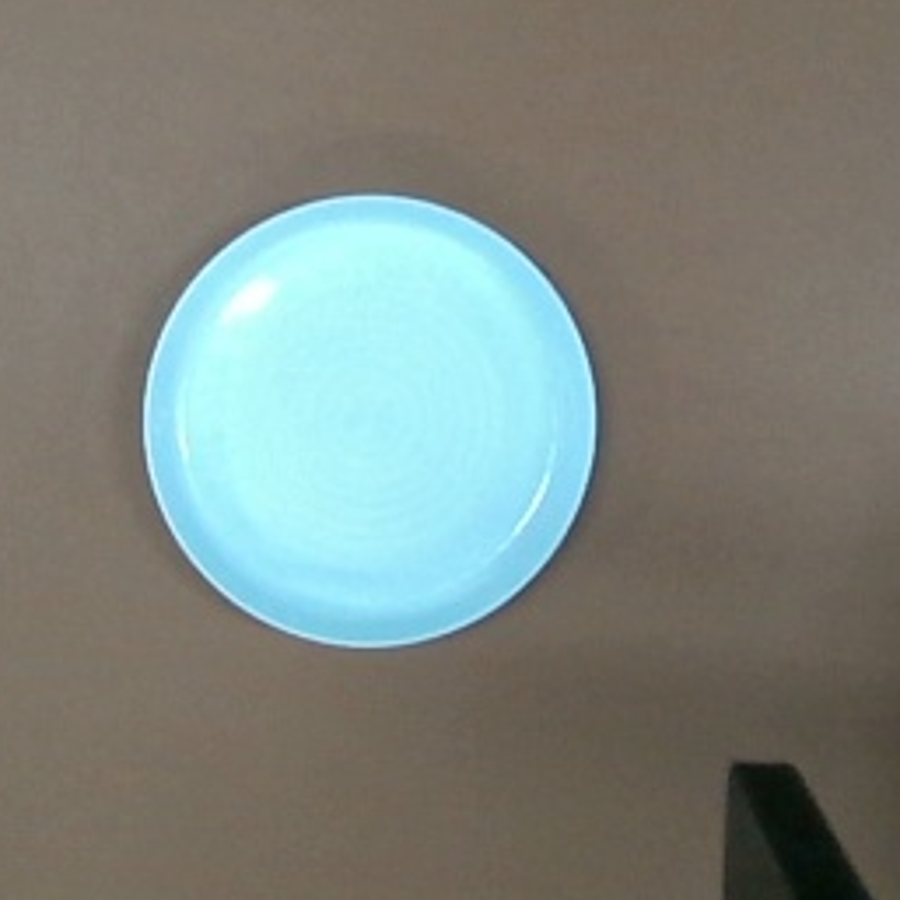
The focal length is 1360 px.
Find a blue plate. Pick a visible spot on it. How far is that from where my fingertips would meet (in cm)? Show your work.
Where the fingertips would meet: pixel (325, 840), depth ~ 16.4 cm
Blue plate: pixel (372, 421), depth ~ 57.2 cm
Forward = object depth - fingertip depth = 57.2 - 16.4 = 40.8 cm
Right of the fingertips ~ -0.5 cm
Down from the fingertips ~ -2.2 cm
Distance = sqrt(forward**2 + right**2 + down**2) = sqrt(40.8**2 + (-0.5)**2 + (-2.2)**2) = 40.9 cm
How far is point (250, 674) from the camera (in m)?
0.572
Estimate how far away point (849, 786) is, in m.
0.584
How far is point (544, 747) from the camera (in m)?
0.578
